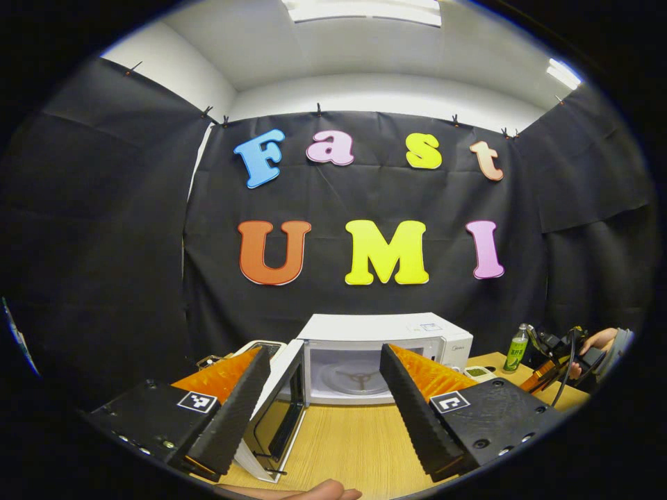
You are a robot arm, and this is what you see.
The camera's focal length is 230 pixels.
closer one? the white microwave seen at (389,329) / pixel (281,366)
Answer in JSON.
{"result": "pixel (281,366)"}
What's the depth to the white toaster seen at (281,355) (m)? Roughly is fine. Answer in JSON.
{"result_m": 0.36}
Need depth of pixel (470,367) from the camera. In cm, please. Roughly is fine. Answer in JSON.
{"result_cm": 57}
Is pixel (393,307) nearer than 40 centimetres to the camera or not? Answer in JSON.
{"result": false}
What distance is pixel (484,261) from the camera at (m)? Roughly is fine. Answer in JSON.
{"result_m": 0.81}
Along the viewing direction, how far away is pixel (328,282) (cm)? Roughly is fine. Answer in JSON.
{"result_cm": 86}
